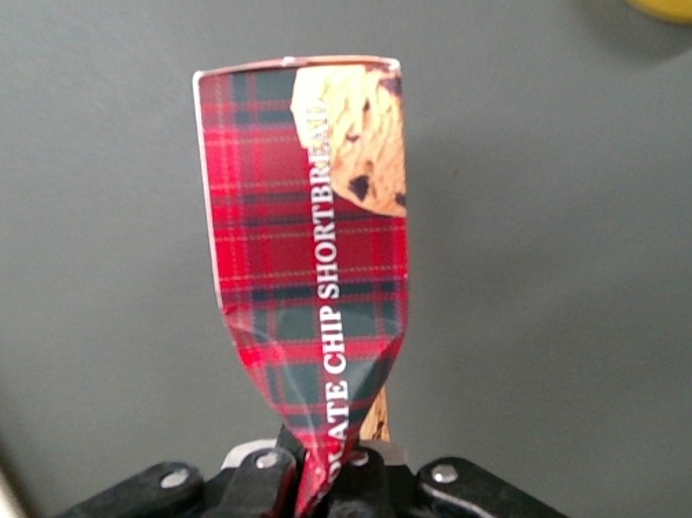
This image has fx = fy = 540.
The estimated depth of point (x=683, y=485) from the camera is 30 cm.
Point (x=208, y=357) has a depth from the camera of 28 cm.
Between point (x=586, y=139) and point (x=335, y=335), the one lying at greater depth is point (x=586, y=139).
